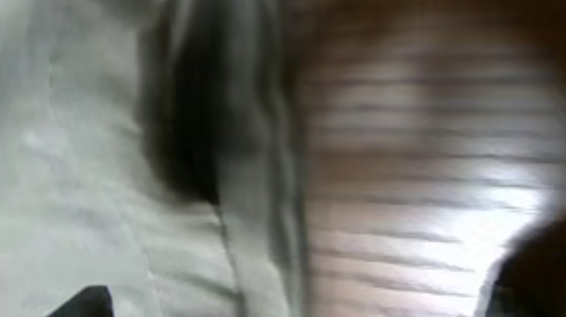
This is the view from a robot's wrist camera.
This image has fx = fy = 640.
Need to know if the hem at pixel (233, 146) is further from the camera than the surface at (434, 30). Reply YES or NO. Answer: YES
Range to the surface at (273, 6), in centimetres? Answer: About 9.3 centimetres
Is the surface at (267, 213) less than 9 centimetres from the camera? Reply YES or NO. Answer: NO
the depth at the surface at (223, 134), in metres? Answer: About 0.109 metres
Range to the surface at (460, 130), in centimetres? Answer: About 8.7 centimetres
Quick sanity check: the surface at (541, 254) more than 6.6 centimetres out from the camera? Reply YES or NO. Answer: YES
